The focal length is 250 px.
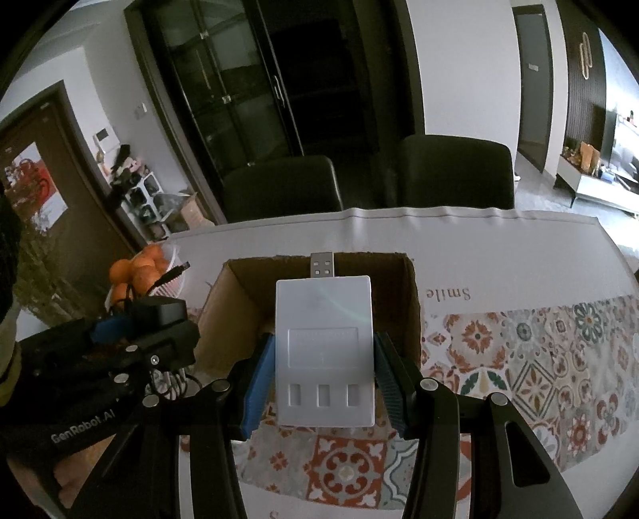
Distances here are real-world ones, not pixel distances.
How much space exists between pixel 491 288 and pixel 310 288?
38.6 centimetres

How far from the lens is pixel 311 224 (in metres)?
0.59

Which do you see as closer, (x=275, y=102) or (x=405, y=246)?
(x=405, y=246)

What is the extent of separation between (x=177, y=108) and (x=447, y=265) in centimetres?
178.5

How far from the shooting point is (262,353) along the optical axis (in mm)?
97

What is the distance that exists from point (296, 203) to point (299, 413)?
24.08 inches

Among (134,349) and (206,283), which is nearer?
(134,349)

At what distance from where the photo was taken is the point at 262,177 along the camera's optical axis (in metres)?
0.65

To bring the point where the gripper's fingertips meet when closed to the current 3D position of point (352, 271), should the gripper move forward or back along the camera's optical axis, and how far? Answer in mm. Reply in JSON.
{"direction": "forward", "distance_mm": 157}

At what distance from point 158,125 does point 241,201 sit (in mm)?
1269

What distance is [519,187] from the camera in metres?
1.70

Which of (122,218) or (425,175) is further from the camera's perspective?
(122,218)

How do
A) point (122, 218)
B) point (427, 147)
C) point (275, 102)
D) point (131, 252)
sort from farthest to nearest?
point (131, 252)
point (122, 218)
point (275, 102)
point (427, 147)

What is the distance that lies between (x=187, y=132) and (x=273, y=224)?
1353 millimetres

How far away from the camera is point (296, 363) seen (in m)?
0.11

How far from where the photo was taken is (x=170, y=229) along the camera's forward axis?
64.06 inches

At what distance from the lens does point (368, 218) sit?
1.823 ft

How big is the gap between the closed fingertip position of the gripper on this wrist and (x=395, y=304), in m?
0.21

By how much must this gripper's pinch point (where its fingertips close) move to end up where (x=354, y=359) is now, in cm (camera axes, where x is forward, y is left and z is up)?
(-2.1, -1.3, -0.3)

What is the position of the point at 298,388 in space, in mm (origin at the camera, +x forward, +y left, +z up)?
(106, 11, -53)

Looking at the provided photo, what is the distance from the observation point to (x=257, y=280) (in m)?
0.33

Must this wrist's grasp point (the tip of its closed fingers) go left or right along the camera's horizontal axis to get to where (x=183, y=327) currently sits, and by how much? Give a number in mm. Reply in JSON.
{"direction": "left", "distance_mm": 79}

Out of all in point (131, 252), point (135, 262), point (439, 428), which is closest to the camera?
point (439, 428)

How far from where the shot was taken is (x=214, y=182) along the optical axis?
64.06 inches

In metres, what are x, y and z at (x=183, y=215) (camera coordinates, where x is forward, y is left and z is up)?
(1.527, 1.001, 0.425)

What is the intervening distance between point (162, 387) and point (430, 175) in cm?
82.6

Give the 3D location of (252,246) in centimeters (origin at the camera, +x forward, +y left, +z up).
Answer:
(58.3, 17.3, 7.1)
